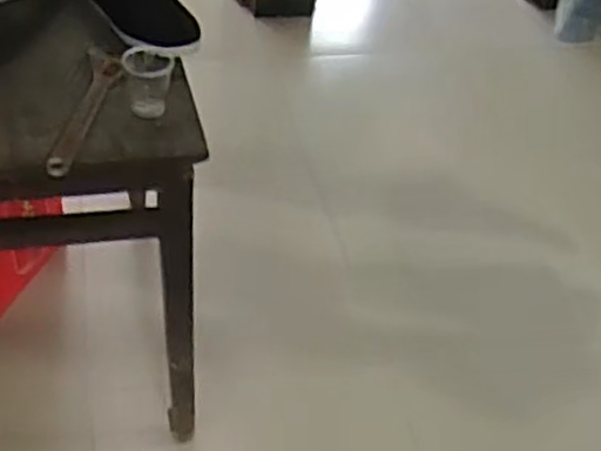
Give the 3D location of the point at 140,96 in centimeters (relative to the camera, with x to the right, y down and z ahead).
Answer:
(-21.7, -17.4, 108.2)

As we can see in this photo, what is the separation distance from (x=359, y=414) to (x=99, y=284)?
0.598 metres

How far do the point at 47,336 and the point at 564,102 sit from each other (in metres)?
1.565

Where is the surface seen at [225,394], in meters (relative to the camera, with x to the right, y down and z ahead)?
(-0.135, 0.304, 1.452)

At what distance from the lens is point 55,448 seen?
1.366 meters

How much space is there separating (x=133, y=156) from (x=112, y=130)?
5.8cm

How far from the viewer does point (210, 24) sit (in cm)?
249.8

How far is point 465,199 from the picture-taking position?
75.22 inches

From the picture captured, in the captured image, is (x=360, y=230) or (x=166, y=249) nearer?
(x=166, y=249)

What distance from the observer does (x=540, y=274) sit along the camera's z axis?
1.936m

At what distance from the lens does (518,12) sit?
8.462ft

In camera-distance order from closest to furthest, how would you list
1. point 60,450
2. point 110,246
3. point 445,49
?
point 60,450 → point 110,246 → point 445,49

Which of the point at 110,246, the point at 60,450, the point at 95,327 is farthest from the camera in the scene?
the point at 110,246

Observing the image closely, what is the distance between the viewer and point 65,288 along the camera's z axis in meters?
1.642

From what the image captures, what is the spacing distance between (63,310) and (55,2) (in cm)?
65.9

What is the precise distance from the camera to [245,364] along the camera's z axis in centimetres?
154.8

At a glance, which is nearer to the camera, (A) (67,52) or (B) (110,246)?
(A) (67,52)

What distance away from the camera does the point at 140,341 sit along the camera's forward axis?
5.111 ft

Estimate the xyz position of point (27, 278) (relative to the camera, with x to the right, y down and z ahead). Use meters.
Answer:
(-0.543, 0.107, 1.575)

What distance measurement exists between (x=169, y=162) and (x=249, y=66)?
116.4 cm

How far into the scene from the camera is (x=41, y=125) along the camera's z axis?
40.14 inches

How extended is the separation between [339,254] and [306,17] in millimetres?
1174

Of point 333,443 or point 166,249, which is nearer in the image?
point 166,249
